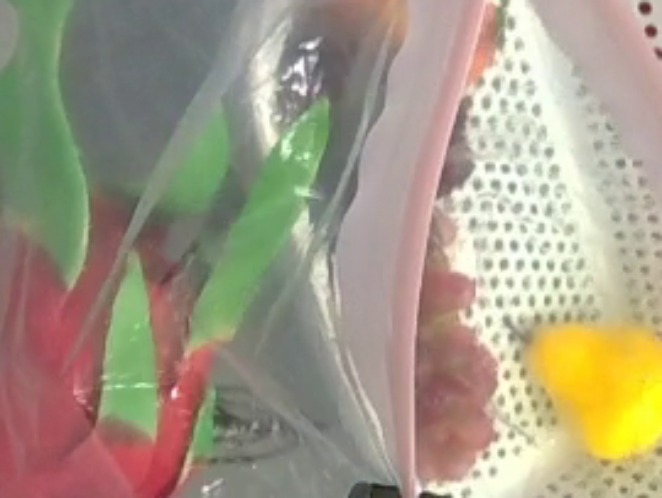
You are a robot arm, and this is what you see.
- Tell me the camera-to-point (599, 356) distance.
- Approximately 519 millimeters.
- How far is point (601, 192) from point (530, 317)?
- Approximately 82 millimeters.
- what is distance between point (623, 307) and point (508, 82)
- Approximately 151 millimeters.
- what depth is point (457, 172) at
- Approximately 502 millimeters.
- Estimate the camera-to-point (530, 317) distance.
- Approximately 540 millimeters.
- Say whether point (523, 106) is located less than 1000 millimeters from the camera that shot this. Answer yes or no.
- Yes.
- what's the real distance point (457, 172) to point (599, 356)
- Approximately 129 millimeters.
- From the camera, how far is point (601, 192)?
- Approximately 544 millimeters.
